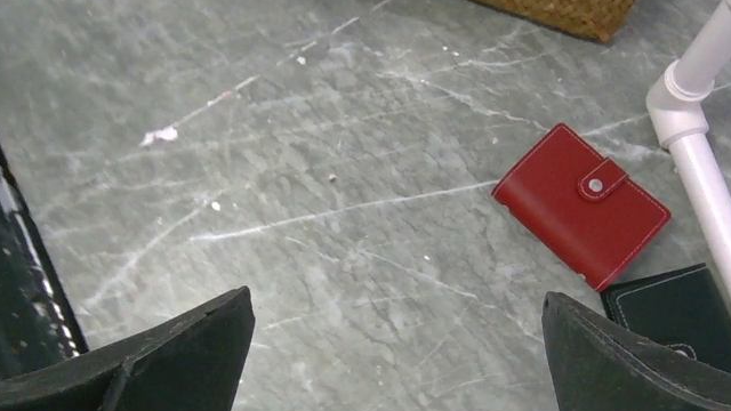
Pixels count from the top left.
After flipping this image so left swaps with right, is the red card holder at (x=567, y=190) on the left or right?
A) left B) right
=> A
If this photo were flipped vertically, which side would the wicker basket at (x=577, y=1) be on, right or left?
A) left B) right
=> B
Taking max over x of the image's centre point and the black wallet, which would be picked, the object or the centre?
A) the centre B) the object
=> B
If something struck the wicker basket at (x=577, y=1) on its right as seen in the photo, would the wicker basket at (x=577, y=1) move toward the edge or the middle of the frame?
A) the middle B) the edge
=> A
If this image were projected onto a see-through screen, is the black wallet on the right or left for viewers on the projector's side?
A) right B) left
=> A
